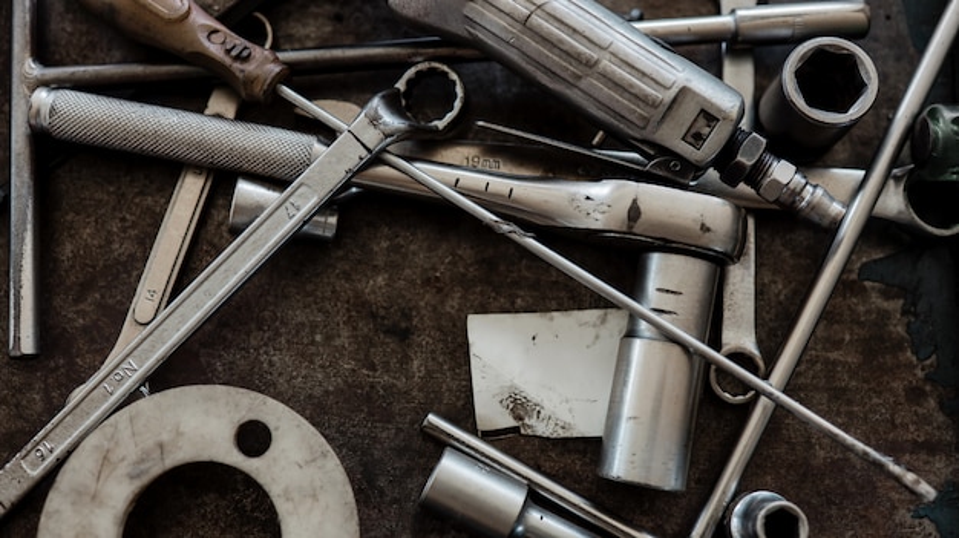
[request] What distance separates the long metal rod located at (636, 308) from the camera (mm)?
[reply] Roughly 467 mm
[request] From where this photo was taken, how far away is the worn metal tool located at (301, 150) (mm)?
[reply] Roughly 484 mm
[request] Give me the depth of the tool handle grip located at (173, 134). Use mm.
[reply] Roughly 486 mm
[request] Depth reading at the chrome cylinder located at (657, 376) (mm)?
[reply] Roughly 471 mm
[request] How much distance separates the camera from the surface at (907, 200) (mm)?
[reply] Roughly 493 mm
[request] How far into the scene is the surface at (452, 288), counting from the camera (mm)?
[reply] Roughly 504 mm
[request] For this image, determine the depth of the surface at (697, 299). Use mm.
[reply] Roughly 477 mm
